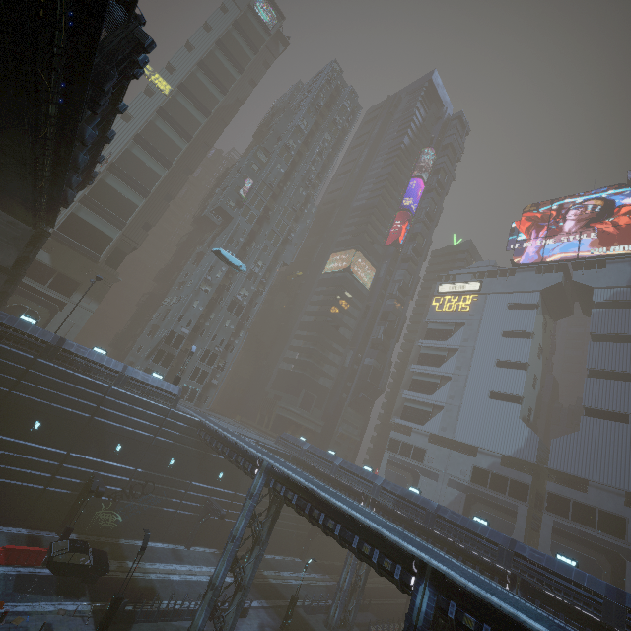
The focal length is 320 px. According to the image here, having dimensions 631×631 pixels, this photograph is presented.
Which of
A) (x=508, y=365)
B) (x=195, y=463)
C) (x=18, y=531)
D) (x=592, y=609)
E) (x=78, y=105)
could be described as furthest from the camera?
(x=508, y=365)

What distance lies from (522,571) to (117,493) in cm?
3387

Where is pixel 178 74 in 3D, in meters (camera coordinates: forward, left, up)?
(51.59, 22.33, 39.42)

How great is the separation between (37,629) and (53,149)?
2488 cm

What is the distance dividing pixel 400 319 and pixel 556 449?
3794 centimetres

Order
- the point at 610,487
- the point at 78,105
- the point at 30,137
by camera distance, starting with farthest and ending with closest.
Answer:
the point at 610,487 → the point at 30,137 → the point at 78,105

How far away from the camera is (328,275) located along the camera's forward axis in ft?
251

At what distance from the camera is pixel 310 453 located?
41000mm

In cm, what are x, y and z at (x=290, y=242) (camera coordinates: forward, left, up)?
(6181, 493, 1439)

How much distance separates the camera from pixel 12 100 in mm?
9570

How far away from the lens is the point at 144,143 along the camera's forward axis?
45.7 m

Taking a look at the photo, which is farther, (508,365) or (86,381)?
(508,365)

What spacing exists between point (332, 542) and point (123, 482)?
3329 centimetres

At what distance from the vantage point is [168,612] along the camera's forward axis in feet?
72.3

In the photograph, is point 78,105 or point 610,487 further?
point 610,487

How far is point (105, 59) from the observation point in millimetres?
9711

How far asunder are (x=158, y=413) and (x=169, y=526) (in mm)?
11913

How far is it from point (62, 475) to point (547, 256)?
78.2 m

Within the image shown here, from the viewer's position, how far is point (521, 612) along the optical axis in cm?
1230

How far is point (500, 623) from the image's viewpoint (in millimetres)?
11992

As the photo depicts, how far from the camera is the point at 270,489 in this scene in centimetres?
2312

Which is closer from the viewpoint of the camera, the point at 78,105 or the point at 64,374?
the point at 78,105

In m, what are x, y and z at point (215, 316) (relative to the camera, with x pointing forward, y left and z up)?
(51.62, 16.37, -0.24)
